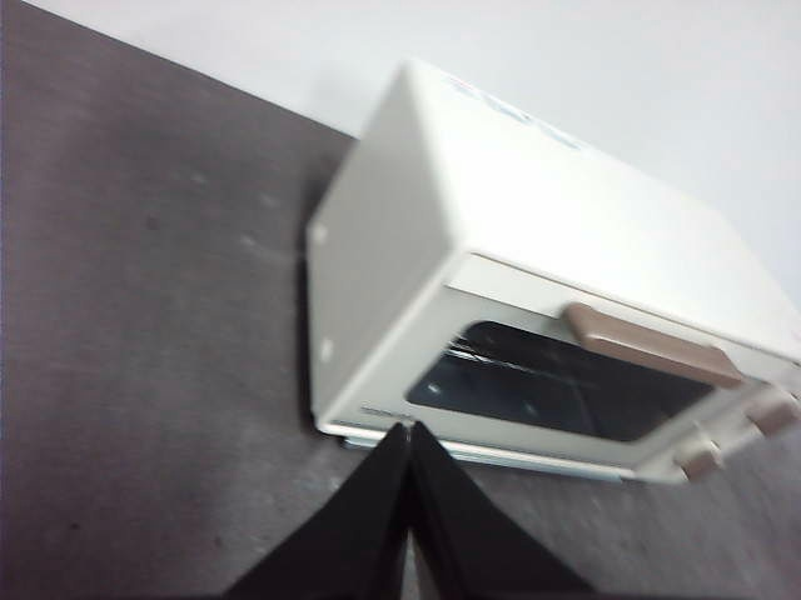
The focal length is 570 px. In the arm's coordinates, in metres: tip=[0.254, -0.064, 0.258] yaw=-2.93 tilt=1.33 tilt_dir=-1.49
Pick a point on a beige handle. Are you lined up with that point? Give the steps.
Beige handle: at (602, 334)
Where the gripper would land if it went straight down: below the image
Error right in the image ~ 0.133 m
Error up in the image ~ 0.148 m
Image right, in the arm's axes = (cos(yaw), sin(yaw)) = (cos(-2.93), sin(-2.93)) = (-0.978, -0.210)
Image up, in the arm's axes = (-sin(yaw), cos(yaw)) = (0.210, -0.978)
Move = error right * image right + error up * image up = 0.133 * (-0.978, -0.210) + 0.148 * (0.210, -0.978) = (-0.099, -0.173) m
New position = tip + move = (0.254, -0.064) + (-0.099, -0.173) = (0.155, -0.237) m
Length of the move = sqrt((-0.099)**2 + (-0.173)**2) = 0.199 m
Lined up (within 0.02 m)? 0.199 >= 0.02, so no
